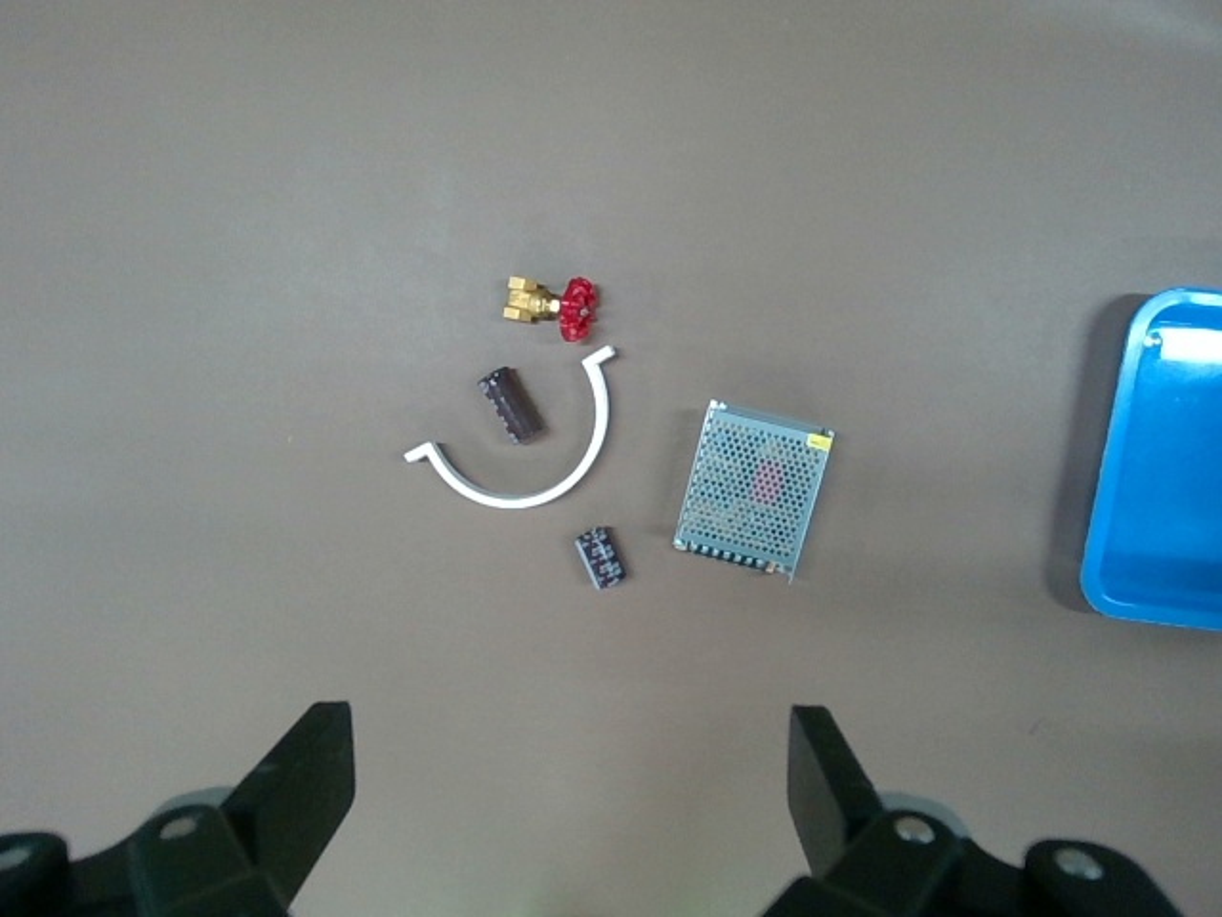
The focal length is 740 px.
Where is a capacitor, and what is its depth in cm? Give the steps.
Location: (508, 404)
Edges: (492, 370), (535, 441)
Span in the image = √((535 − 492)² + (441 − 370)²) = 83 px
Real span ≈ 6.8 cm
Distance from the camera = focal length × real span / span in the image = 740 × 6.8 / 83 = 60.6 cm
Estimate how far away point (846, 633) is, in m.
0.644
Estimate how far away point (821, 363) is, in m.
0.615
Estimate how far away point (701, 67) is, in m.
0.591
